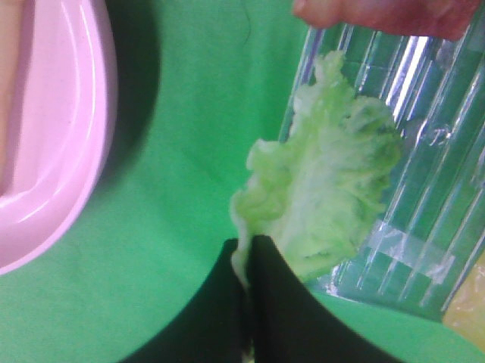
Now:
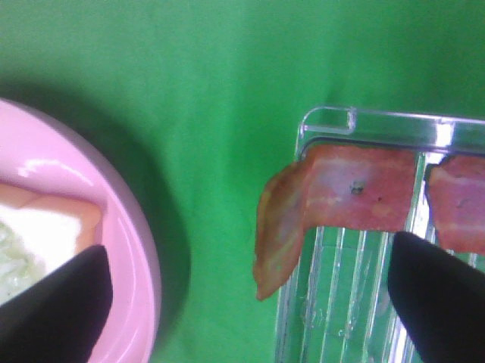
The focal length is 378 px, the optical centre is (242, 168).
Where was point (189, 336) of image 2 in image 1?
[150, 177]
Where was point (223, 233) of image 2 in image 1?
[208, 32]
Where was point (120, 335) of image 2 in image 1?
[56, 169]
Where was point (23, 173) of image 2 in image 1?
out of view
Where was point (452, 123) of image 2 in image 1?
out of view
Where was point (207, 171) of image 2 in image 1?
out of view
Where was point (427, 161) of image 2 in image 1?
out of view
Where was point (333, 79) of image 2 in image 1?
out of view
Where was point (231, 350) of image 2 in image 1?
[203, 198]
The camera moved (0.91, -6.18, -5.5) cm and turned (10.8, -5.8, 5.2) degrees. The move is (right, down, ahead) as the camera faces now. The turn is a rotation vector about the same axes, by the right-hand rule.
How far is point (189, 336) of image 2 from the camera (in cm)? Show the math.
Same point in image 1: (150, 177)
Lens distortion: small
Without the rotation = (150, 177) rotated by (-10.8, 5.8, -5.2) degrees = (192, 255)
Disparity in y = 255 − 336 = -81 px
Pixels from centre = 255 − 168 = 87 px
Depth = (focal length × move down − pixels from centre × move ahead) ÷ disparity = (378 × (-6.18) − 87 × (-5.5)) ÷ (-81) = (-2336.04 − (-478.5)) ÷ (-81) = -1857.54 ÷ (-81) = 22.9 cm
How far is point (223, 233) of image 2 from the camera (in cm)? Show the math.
Same point in image 1: (208, 32)
Lens distortion: small
Without the rotation = (208, 32) rotated by (-10.8, 5.8, -5.2) degrees = (239, 110)
Disparity in y = 110 − 233 = -123 px
Pixels from centre = 110 − 168 = -58 px
Depth = (focal length × move down − pixels from centre × move ahead) ÷ disparity = (378 × (-6.18) − (-58) × (-5.5)) ÷ (-123) = (-2336.04 − 319) ÷ (-123) = -2655.04 ÷ (-123) = 21.6 cm
